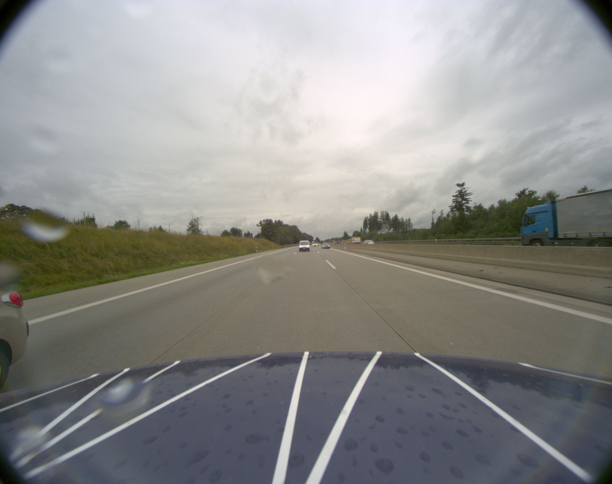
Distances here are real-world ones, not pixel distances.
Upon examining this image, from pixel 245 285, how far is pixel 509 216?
71.0 meters

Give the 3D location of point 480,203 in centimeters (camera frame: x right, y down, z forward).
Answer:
(5404, -1258, 6693)

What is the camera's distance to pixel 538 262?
8046 millimetres

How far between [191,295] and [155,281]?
4.79m

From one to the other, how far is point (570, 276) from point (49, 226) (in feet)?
87.4

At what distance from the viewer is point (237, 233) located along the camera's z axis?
173ft

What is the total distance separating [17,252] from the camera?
10.8 metres

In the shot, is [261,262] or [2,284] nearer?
[2,284]

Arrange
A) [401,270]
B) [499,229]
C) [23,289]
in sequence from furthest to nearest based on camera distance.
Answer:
[499,229] > [401,270] > [23,289]

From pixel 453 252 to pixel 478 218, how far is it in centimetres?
7050

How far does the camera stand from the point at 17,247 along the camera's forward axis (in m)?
10.9

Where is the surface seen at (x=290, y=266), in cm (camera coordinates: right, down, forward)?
(-119, 153, 1504)

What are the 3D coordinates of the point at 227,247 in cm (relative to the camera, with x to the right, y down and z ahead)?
(-1392, 52, 3777)

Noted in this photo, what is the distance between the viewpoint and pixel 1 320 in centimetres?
231

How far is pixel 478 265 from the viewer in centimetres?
1076

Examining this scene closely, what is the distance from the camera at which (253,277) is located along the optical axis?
10.6 m

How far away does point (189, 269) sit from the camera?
49.1ft

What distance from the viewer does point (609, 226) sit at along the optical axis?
1279 centimetres

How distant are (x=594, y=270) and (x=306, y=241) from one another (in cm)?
3344

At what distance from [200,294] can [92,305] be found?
114 inches

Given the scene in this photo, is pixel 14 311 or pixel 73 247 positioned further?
pixel 73 247

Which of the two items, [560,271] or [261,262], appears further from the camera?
[261,262]

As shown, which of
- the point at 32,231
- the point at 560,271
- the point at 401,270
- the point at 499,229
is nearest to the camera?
the point at 560,271
